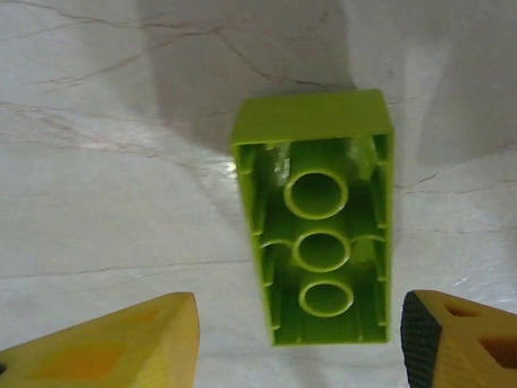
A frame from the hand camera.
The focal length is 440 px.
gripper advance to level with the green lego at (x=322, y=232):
0.5 in
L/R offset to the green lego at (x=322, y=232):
0.2 in to the right
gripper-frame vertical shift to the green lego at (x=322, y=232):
0.5 in up
